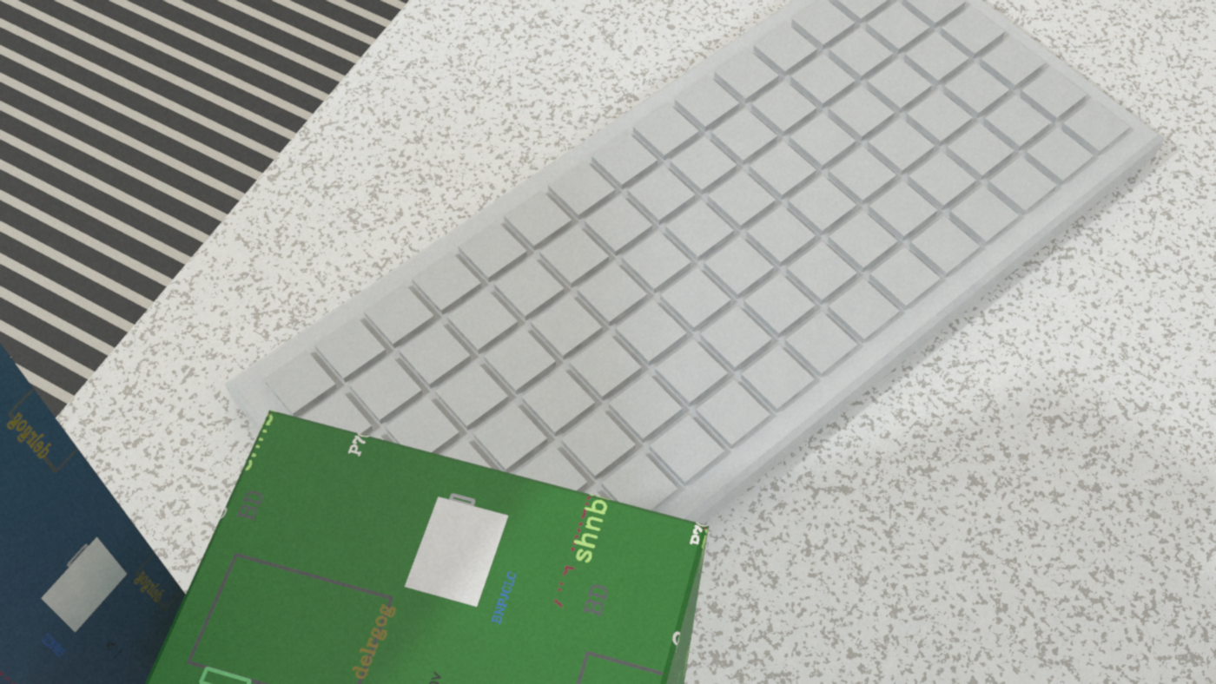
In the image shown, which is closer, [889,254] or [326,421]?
[326,421]

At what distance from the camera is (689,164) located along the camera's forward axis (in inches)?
19.15

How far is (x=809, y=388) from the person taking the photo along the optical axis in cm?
44.7

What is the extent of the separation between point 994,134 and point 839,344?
0.335ft

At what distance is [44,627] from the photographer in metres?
0.223

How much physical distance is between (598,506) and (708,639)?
8.37 inches

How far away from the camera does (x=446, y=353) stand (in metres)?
0.450

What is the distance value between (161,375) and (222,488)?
47mm

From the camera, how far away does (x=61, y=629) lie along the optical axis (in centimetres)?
22.8

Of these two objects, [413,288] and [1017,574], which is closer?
[1017,574]

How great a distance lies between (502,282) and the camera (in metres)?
0.463

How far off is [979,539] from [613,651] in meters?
0.255

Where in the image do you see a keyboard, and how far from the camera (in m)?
[723, 258], 0.468 m

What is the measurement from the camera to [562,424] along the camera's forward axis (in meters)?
0.437

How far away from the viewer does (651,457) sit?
0.435 meters

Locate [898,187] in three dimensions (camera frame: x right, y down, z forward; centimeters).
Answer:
(9.7, -5.2, 48.2)

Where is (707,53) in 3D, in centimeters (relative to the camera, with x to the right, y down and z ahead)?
(3.7, -10.7, 53.3)
